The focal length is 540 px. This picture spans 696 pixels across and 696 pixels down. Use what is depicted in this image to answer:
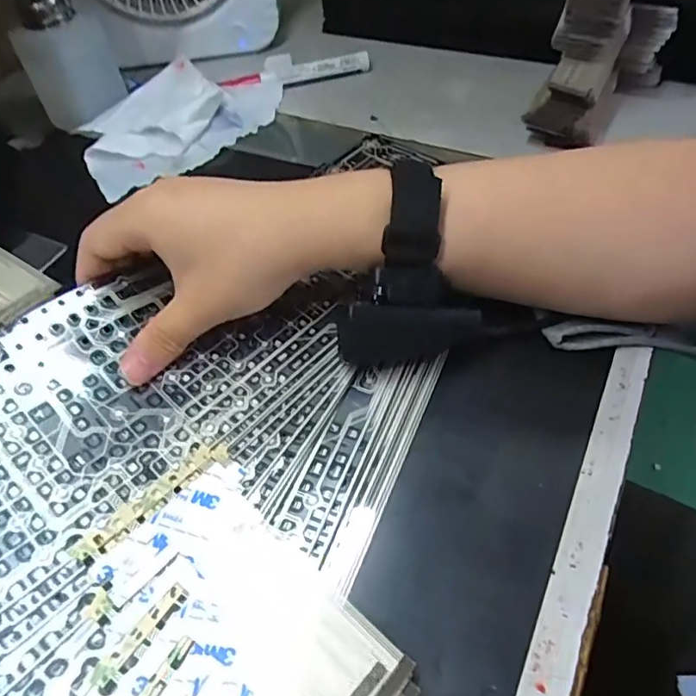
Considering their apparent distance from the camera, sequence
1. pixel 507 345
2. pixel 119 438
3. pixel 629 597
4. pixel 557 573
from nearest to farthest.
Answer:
1. pixel 557 573
2. pixel 119 438
3. pixel 507 345
4. pixel 629 597

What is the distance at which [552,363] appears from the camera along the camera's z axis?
286 mm

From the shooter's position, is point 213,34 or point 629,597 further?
point 213,34

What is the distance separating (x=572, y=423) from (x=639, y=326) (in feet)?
0.222

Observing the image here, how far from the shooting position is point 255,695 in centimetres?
19.3

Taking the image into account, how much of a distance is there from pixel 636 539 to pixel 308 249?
37.3 centimetres

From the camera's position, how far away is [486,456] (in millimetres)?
255

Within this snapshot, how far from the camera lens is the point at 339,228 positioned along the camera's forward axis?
0.844ft

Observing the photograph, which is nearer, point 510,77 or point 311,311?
point 311,311

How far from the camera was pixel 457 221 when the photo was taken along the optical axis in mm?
253

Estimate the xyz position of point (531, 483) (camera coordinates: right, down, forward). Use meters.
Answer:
(0.084, 0.062, 0.246)

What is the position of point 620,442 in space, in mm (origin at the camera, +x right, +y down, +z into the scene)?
(129, 45, 255)

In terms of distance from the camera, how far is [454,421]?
0.264 meters

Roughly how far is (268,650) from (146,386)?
141mm

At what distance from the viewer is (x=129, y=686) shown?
0.198m

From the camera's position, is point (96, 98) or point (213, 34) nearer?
point (96, 98)

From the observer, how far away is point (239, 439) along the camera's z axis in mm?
259

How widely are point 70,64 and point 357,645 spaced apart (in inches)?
18.27

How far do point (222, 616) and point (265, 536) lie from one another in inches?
1.36

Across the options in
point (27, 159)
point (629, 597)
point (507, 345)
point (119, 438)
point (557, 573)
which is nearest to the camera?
point (557, 573)

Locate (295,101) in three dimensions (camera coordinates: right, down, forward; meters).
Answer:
(-0.045, -0.216, 0.472)

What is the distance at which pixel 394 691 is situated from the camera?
0.192 meters

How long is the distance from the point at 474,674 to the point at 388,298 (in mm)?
160
